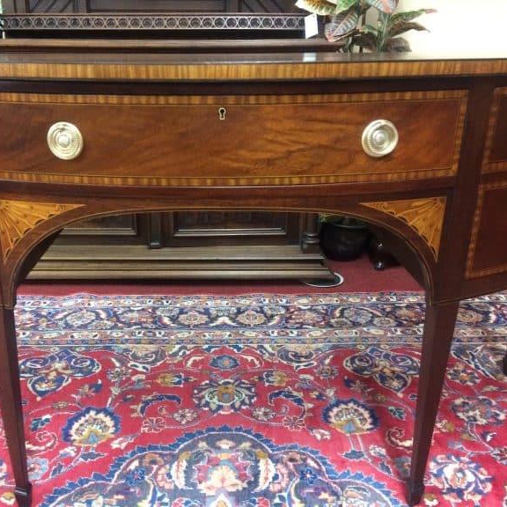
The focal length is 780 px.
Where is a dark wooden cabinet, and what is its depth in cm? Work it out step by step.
Pixel: (189, 248)
Endpoints: (44, 253), (316, 243)
Size in the image = √((316 - 44)² + (253 - 243)²) = 272 px
Actual size ≈ 86.7 cm
Distance from the camera = focal length · actual size / size in the image = 780 · 86.7 / 272 = 248.6 cm
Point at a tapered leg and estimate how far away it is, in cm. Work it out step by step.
Pixel: (430, 390)
Endpoints: (411, 504), (444, 304)
Size in the image = √((444 - 411)² + (504 - 304)²) = 203 px
Actual size ≈ 37.3 cm
Distance from the camera = focal length · actual size / size in the image = 780 · 37.3 / 203 = 143.3 cm
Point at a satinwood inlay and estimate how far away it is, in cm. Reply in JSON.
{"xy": [23, 219], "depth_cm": 128.3}
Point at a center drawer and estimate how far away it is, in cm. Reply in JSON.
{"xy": [216, 136], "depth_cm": 121.0}
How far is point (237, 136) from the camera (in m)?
1.209
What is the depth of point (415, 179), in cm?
125.3
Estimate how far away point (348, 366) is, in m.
1.959
